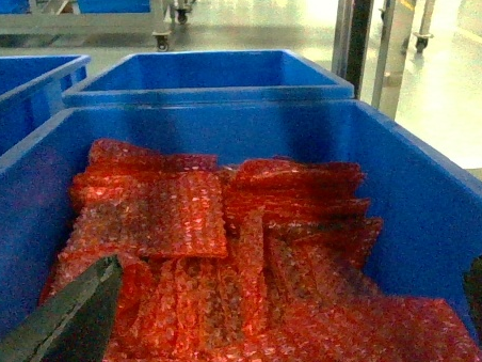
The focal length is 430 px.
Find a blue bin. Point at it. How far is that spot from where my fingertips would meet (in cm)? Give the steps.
Where the fingertips would meet: pixel (289, 268), depth ≈ 10.1 cm
Blue bin: pixel (188, 77), depth ≈ 95.1 cm
Forward = object depth − fingertip depth = 95.1 − 10.1 = 85.0 cm
Right of the fingertips ≈ -15.0 cm
Down from the fingertips ≈ -23.1 cm
Distance = √(forward² + right² + down²) = √(85.0² + (-15.0)² + (-23.1)²) = 89.4 cm
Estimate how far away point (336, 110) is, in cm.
52.0
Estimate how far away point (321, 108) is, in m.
0.518
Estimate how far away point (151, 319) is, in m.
0.280
